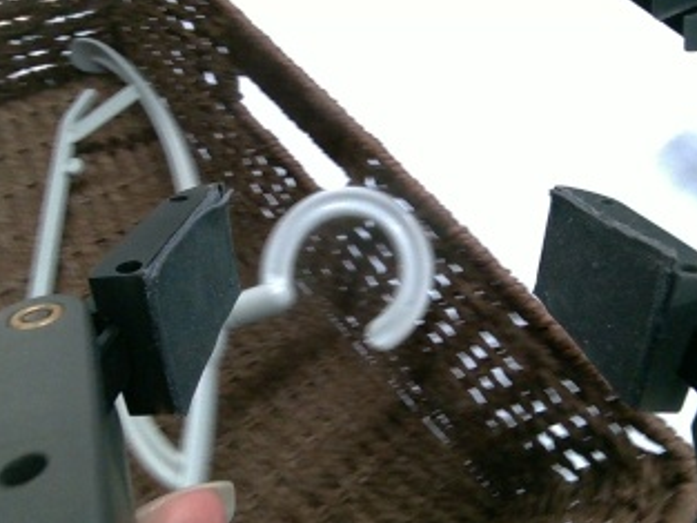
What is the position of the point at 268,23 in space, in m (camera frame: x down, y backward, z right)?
(-0.192, -0.391, -0.064)

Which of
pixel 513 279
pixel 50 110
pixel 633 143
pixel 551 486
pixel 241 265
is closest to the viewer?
pixel 513 279

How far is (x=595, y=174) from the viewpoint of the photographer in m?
0.379

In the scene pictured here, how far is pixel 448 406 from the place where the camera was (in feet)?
0.750

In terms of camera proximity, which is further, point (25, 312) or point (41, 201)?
point (41, 201)

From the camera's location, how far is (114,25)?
1.019 feet

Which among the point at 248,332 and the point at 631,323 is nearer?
the point at 631,323

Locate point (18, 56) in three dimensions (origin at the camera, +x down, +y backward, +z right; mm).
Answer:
(-122, -291, -196)

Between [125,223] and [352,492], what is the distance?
185mm

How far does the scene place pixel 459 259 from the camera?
173 millimetres

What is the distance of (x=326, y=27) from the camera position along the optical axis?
0.404 m

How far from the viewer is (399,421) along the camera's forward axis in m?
0.247

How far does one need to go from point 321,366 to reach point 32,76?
251 mm

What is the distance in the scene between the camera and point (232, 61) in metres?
0.222

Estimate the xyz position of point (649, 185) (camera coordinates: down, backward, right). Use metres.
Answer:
(-0.062, -0.387, 0.246)

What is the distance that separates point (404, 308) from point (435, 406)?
0.089 m

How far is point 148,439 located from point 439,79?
0.337 metres

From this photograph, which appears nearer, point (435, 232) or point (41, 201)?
point (435, 232)

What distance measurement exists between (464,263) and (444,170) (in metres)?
0.186

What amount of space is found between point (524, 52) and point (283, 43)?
228 mm

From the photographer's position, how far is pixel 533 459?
0.196m

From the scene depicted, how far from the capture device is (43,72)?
0.994ft

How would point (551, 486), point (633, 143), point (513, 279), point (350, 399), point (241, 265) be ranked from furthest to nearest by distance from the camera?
point (633, 143), point (241, 265), point (350, 399), point (551, 486), point (513, 279)
